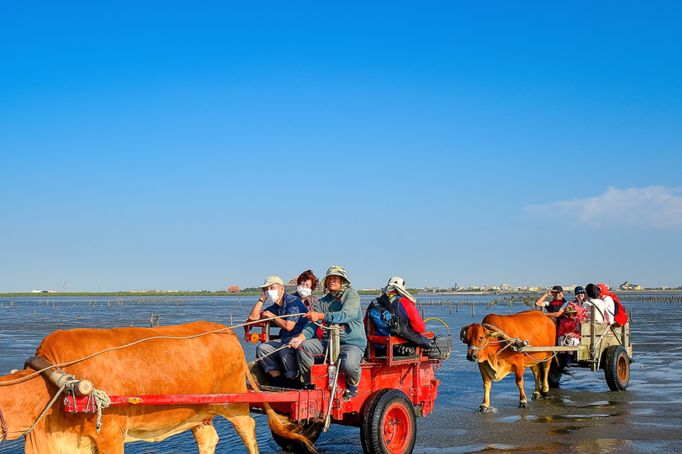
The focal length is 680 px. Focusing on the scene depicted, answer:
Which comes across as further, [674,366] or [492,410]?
[674,366]

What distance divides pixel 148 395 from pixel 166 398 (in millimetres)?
236

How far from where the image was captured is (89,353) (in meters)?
5.88

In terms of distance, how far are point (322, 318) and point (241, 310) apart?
67.2m

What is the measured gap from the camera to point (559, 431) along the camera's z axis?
10369 mm

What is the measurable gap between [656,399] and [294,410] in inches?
358

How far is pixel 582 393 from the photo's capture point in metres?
14.8

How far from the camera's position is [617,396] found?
14.1 meters

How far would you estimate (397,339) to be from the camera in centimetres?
906

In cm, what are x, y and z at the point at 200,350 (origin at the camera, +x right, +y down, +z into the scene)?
(-144, 127, 676)

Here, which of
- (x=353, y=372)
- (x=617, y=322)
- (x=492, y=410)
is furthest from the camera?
(x=617, y=322)

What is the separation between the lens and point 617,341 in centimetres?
1555

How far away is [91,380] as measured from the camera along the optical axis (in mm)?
5745

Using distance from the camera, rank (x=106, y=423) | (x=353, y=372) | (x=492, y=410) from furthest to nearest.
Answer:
(x=492, y=410), (x=353, y=372), (x=106, y=423)

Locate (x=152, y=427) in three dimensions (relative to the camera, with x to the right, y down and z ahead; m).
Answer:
(-1.81, 1.92, 6.30)

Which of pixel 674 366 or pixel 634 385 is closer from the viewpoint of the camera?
pixel 634 385

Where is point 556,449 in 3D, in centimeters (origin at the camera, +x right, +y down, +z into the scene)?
(283, 295, 906)

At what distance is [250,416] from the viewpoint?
24.1 ft

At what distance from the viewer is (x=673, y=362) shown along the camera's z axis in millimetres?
20351

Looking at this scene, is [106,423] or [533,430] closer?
[106,423]

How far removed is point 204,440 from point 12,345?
2247cm

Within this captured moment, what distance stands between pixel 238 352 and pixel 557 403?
8.38 metres

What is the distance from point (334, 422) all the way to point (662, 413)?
6.66m
